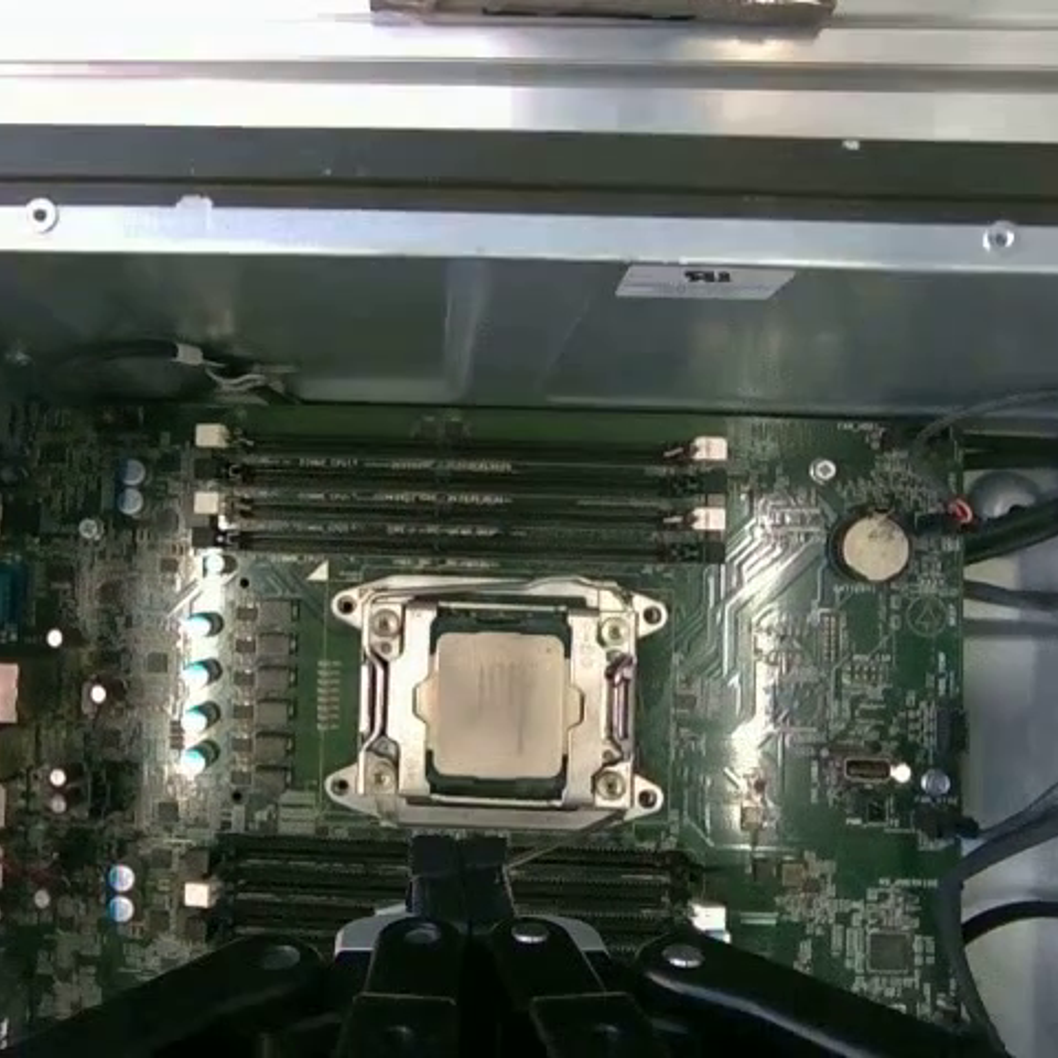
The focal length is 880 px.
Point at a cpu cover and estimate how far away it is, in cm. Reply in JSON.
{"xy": [497, 611], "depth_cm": 26.9}
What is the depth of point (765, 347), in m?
0.20
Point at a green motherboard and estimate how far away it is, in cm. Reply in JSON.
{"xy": [781, 660], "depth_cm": 26.8}
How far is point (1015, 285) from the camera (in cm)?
13.0
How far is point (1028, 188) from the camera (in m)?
0.12
